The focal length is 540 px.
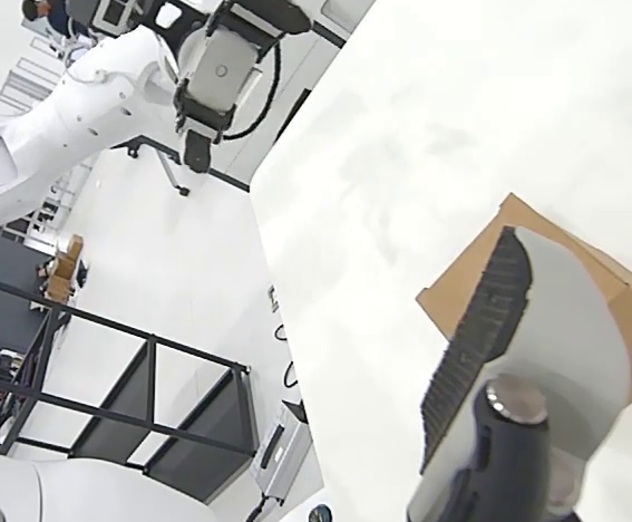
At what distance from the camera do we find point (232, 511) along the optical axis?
165.7 centimetres

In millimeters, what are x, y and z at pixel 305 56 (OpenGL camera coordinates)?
(-19, 390, -1001)

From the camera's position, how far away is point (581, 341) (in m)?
0.083

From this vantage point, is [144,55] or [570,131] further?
[144,55]

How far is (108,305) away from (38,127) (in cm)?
340.4

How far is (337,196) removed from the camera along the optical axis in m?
0.601

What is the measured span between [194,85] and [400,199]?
22.2 cm

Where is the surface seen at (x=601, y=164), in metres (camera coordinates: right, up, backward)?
(0.187, 0.064, -0.363)

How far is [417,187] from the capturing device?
0.503 metres

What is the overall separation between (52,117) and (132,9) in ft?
0.801

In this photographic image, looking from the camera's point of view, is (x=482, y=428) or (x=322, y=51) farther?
(x=322, y=51)

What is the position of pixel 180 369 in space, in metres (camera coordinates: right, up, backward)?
(-0.623, -0.488, -2.428)

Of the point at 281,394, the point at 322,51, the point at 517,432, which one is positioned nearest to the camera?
the point at 517,432

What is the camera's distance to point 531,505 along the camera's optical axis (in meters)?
0.067

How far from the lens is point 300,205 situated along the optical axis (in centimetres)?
65.8

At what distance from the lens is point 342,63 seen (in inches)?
27.73

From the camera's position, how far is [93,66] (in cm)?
54.1

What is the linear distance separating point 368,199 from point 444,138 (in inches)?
3.90

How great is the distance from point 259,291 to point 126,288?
1.744 metres

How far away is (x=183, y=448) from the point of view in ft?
6.282

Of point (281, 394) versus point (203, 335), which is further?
point (203, 335)

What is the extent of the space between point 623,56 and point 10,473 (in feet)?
1.854

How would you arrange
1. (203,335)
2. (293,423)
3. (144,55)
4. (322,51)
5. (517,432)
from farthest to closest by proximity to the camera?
(203,335) → (293,423) → (322,51) → (144,55) → (517,432)
